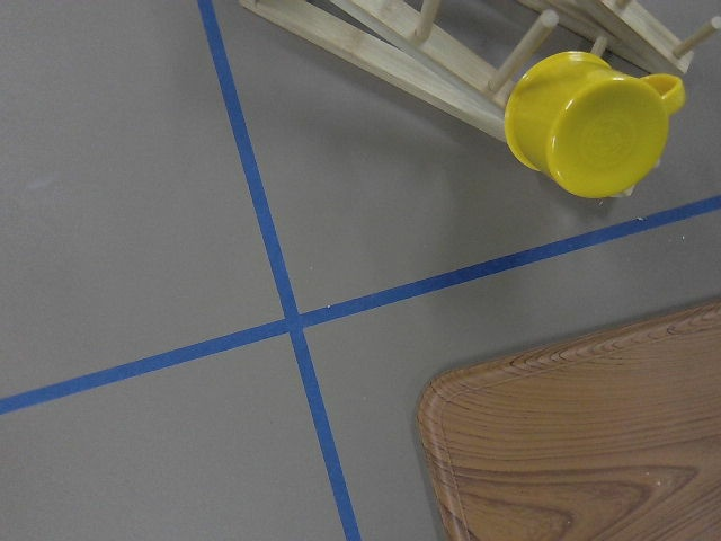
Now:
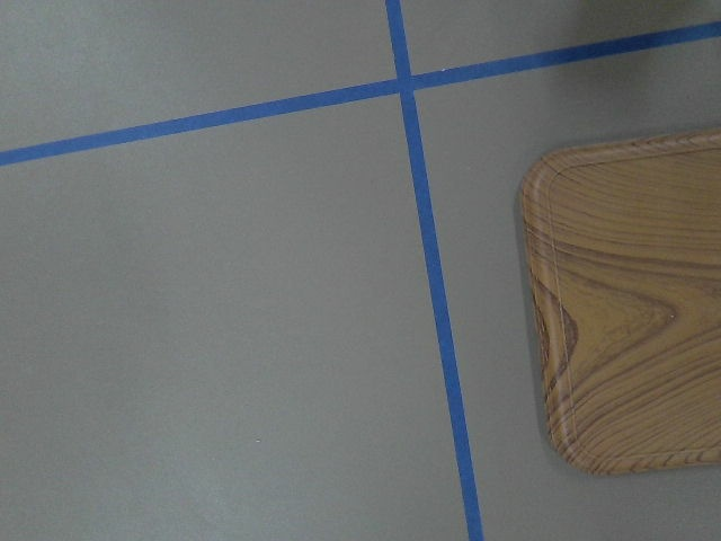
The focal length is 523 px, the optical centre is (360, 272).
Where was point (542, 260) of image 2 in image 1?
[444, 486]
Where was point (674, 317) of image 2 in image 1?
[570, 522]
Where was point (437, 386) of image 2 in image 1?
out of view
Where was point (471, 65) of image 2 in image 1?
[355, 300]
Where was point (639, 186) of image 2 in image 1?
[522, 404]
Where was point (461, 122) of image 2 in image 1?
[351, 354]
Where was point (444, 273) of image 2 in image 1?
[353, 504]
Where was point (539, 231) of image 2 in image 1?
[437, 458]
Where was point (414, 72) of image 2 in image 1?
[300, 311]
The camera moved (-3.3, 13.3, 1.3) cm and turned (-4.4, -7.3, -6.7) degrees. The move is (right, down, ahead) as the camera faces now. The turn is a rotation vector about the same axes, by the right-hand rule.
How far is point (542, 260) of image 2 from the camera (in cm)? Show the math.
In image 1: (444, 486)
Lens distortion: small
With the camera's turn undone = (444, 486) rotated by (4.4, 7.3, 6.7) degrees = (487, 457)
Shift in y = 457 - 260 = 197 px
Pixels from centre = 457 - 272 = 185 px
Depth = (focal length * move down - pixels from centre * move ahead) / shift = (523 * 13.3 - 185 * 1.3) / 197 = (6955.9 - 240.5) / 197 = 6715.4 / 197 = 34.1 cm
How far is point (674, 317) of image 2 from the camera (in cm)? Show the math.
In image 1: (570, 522)
Lens distortion: small
With the camera's turn undone = (570, 522) rotated by (4.4, 7.3, 6.7) degrees = (613, 514)
Shift in y = 514 - 317 = 197 px
Pixels from centre = 514 - 272 = 242 px
Depth = (focal length * move down - pixels from centre * move ahead) / shift = (523 * 13.3 - 242 * 1.3) / 197 = (6955.9 - 314.6) / 197 = 6641.3 / 197 = 33.7 cm
